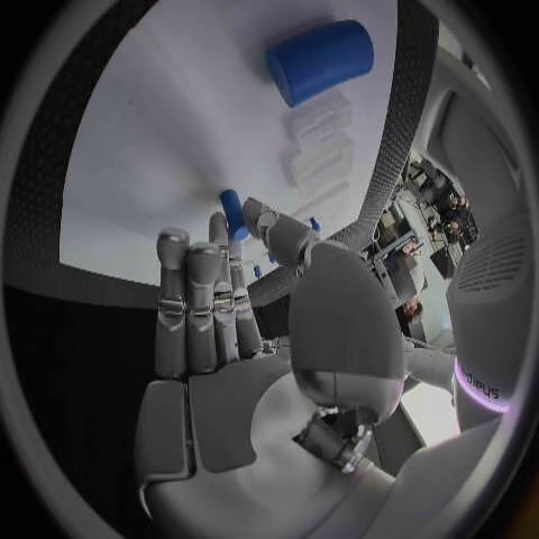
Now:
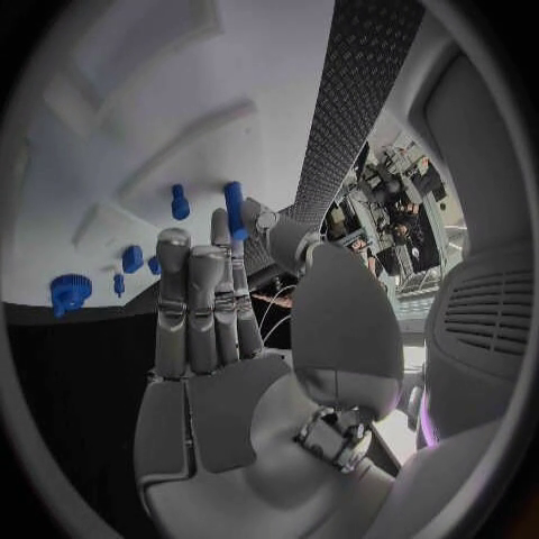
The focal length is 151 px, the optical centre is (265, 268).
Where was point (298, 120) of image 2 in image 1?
[363, 180]
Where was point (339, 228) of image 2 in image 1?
[390, 232]
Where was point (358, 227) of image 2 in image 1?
[409, 229]
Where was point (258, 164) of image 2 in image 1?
[344, 202]
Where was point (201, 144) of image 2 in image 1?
[326, 197]
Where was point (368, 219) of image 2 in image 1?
[419, 220]
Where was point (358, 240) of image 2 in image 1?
[409, 243]
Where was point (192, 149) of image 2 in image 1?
[323, 200]
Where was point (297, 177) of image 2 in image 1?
[360, 204]
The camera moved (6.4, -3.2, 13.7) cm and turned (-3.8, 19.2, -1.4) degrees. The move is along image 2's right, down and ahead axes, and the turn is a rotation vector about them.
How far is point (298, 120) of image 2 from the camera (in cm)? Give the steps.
Same point in image 1: (363, 180)
Lens distortion: too large to triangulate
Depth ≈ 9.7 cm
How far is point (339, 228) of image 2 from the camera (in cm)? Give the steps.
Same point in image 1: (390, 232)
Lens distortion: too large to triangulate
Depth ≈ 132.7 cm
